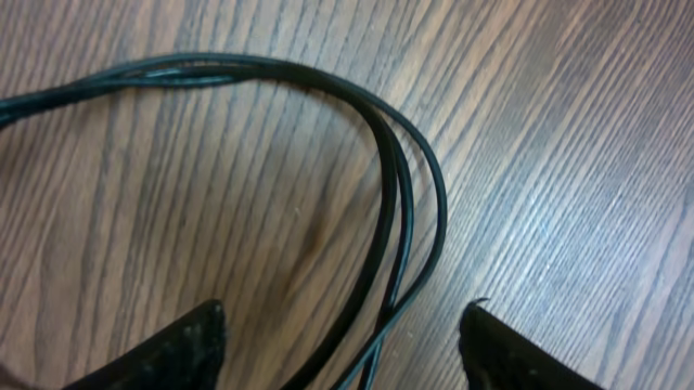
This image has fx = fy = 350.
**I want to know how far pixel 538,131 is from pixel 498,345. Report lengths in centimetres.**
roughly 13.3 centimeters

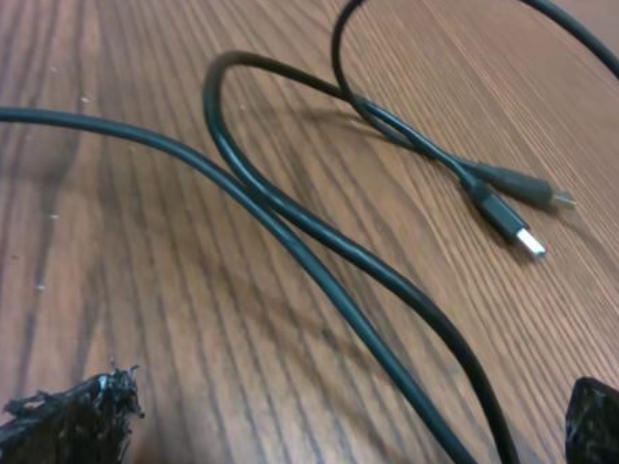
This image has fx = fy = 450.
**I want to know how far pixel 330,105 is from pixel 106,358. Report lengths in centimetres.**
roughly 14.5 centimeters

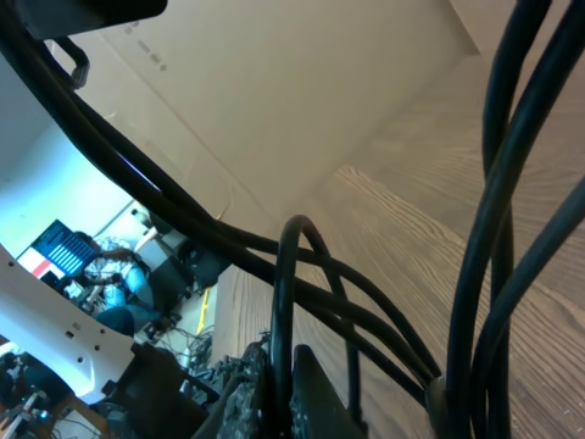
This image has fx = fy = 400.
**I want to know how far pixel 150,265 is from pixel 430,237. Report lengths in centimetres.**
roughly 347.1 centimeters

